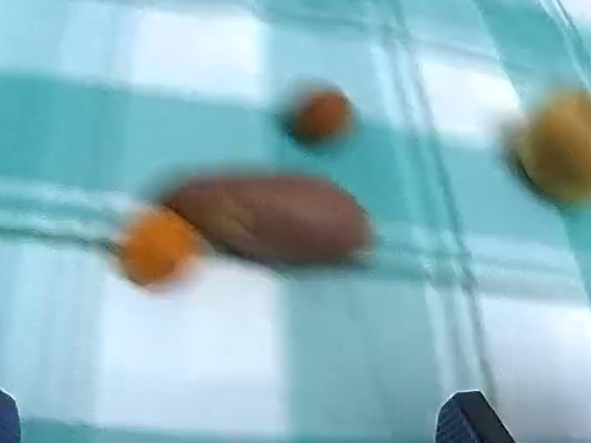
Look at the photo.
I'm wondering whether the small orange at (x=161, y=243) is less wide than 2.5 inches. (Y/N)

Y

Jaw opening for the brown oblong fruit at (x=277, y=219) (inches)? Number only.

1.4

What is the depth value of the brown oblong fruit at (x=277, y=219) (inches)? Number only.

10.7

Length of the straight line joining the small orange at (x=161, y=243) and the brown oblong fruit at (x=277, y=219) (inches)? Number only.

1.8

real length of the brown oblong fruit at (x=277, y=219) (inches)? Number only.

3.0

Depth estimate for the small orange at (x=161, y=243), please. Give it in inches. Number only.

10.4

